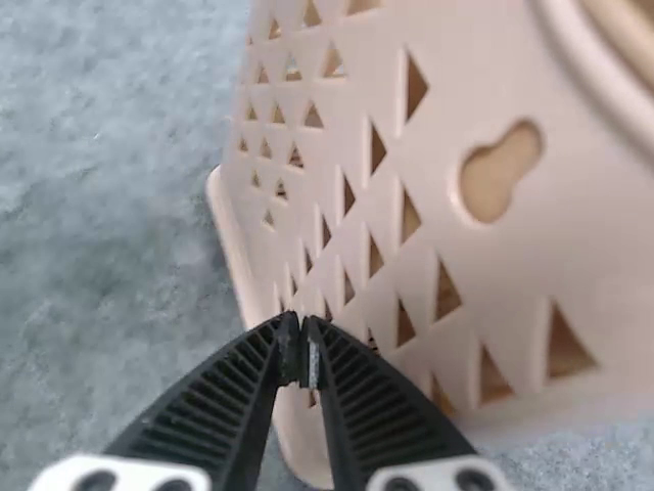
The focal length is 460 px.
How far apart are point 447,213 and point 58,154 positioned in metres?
0.182

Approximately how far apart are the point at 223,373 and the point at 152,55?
0.652 feet

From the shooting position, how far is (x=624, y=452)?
0.205 m

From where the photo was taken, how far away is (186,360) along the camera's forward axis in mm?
172

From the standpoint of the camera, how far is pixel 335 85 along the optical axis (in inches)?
4.23

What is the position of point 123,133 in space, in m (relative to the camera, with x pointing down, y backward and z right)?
(-0.051, -0.210, -0.097)

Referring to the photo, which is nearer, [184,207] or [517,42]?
[517,42]

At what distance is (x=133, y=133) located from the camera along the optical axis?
0.212 m

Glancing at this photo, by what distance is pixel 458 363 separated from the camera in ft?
0.291

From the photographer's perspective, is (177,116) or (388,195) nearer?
(388,195)

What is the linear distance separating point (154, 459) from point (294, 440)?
0.301 ft

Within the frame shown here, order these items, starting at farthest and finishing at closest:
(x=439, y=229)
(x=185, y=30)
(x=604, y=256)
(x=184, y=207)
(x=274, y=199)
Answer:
(x=185, y=30) → (x=184, y=207) → (x=274, y=199) → (x=439, y=229) → (x=604, y=256)

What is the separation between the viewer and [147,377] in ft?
0.543

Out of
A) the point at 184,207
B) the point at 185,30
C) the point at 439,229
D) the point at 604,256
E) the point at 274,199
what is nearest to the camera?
the point at 604,256

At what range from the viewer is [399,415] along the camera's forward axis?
0.087 meters

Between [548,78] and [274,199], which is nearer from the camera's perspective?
[548,78]

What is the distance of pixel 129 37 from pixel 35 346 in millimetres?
162

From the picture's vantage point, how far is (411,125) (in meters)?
0.086

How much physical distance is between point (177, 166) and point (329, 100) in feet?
0.399

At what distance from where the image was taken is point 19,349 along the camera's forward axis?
0.519 ft

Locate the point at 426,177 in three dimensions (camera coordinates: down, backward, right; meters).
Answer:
(-0.013, -0.084, 0.016)

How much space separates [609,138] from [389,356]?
2.67 inches

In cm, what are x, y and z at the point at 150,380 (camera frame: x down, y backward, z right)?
(4.8, -16.5, -6.6)
